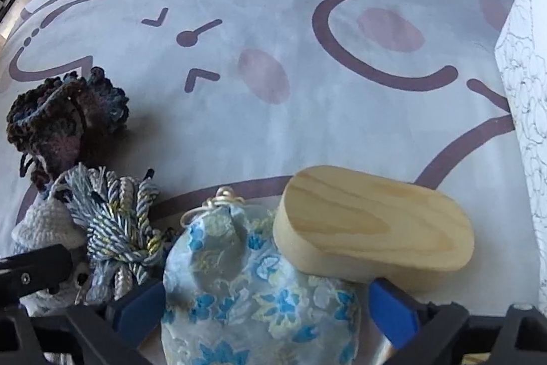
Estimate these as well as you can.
Operator: In this wrist-camera shot, is the striped tassel to the right or the left of the blue floral pouch?
Robot: Left
Operator: Look at the blue floral pouch: is the wooden oval box @ (373, 230) to its left or its right in the photo?
Robot: Right
Operator: Is the wooden oval box @ (373, 230) narrow enough to fit between fingers with a 3 inches opening?
Robot: Yes
Operator: Which direction on screen, down or up, brings the blue floral pouch to the striped tassel?
Robot: Up
Operator: Answer down or up: on screen, which way is the wooden oval box @ (373, 230) from the blue floral pouch?
Robot: Up
